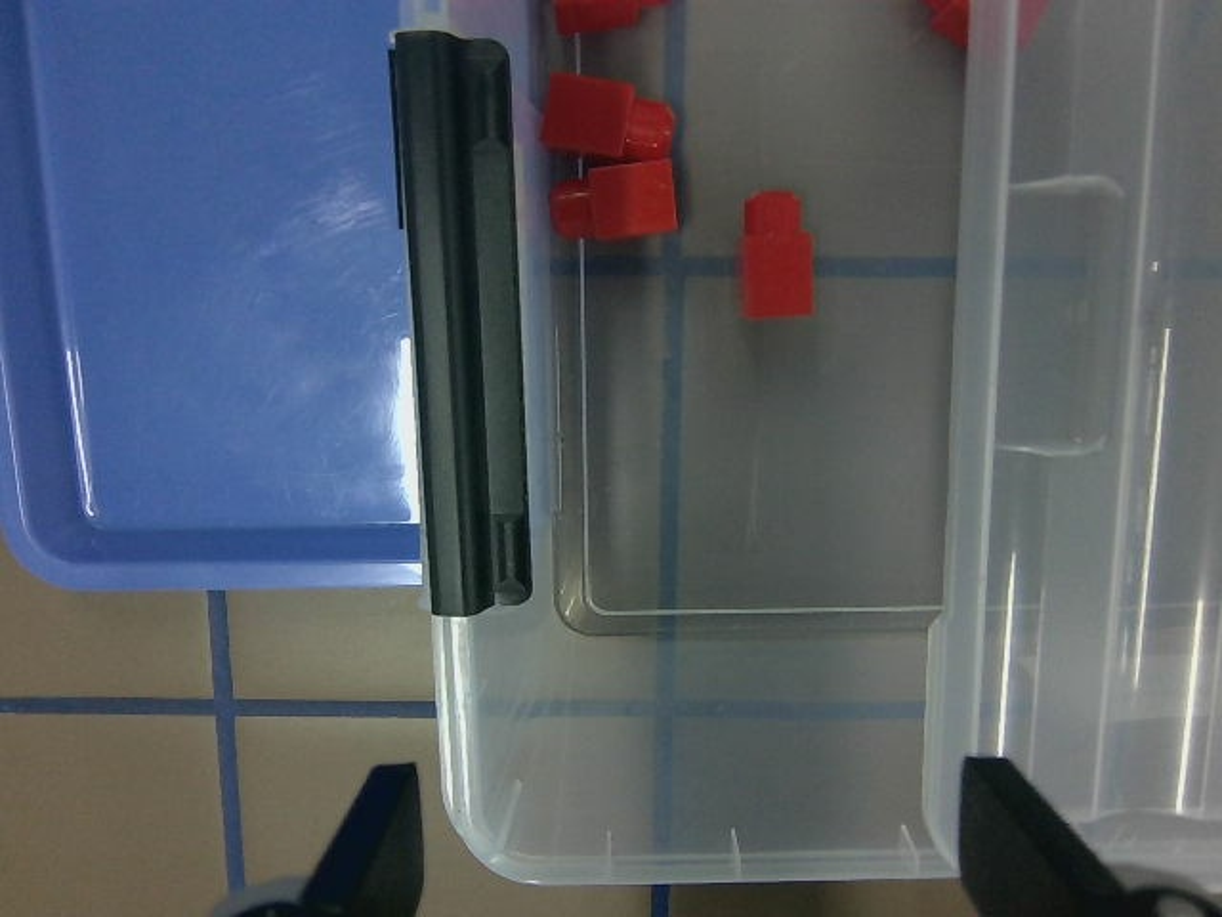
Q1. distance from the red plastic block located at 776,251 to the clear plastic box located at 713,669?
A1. 22.1 cm.

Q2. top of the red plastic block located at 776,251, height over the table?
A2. 4.0 cm.

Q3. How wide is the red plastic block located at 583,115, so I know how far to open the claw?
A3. 3.3 cm.

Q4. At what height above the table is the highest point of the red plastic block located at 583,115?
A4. 3.8 cm.

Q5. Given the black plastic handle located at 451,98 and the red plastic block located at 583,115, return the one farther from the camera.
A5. The red plastic block.

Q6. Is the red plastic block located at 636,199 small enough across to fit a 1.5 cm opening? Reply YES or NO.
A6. NO.

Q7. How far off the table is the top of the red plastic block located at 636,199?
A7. 3.9 cm.

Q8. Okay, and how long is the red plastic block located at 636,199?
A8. 5.7 cm.

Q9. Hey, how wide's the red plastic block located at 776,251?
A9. 3.2 cm.

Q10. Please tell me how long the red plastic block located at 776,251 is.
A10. 5.6 cm.

